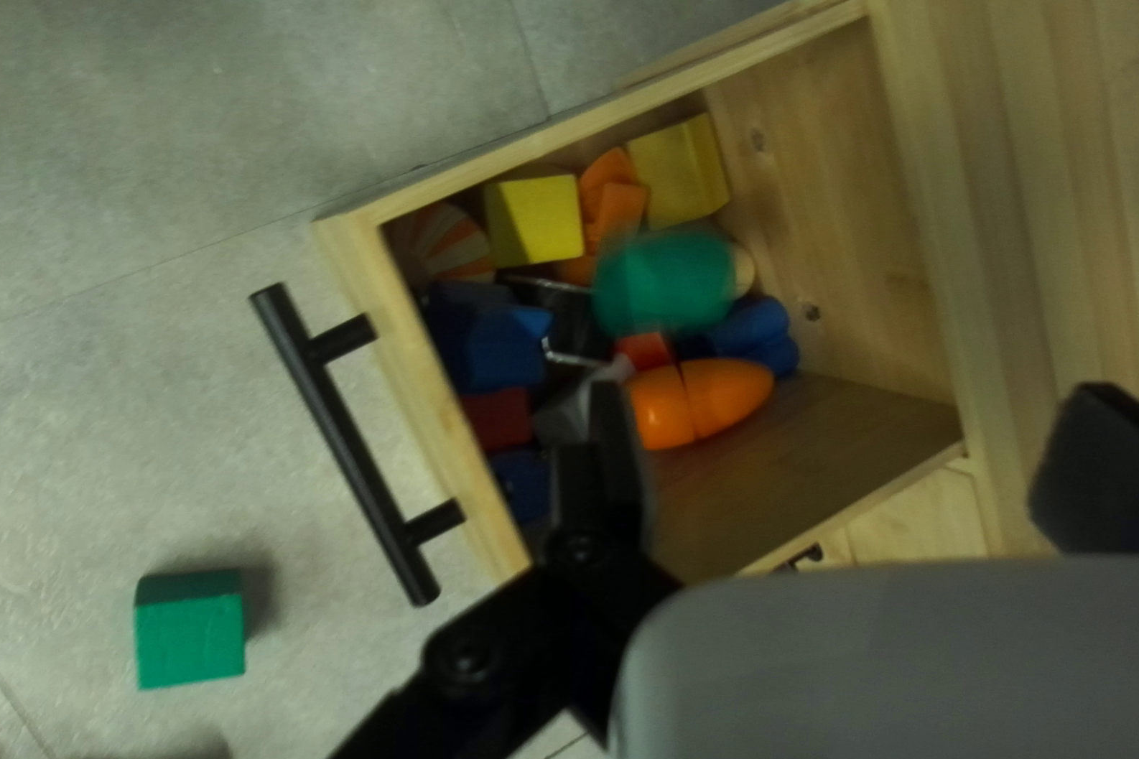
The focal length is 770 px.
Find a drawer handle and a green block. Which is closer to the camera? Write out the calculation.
Drawer handle: at (305, 351), depth ~ 25.6 cm
Green block: at (190, 623), depth ~ 30.6 cm
Comparison: 25.6 < 30.6
Answer: drawer handle
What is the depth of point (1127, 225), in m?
0.267
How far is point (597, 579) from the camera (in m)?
0.101
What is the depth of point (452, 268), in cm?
28.5
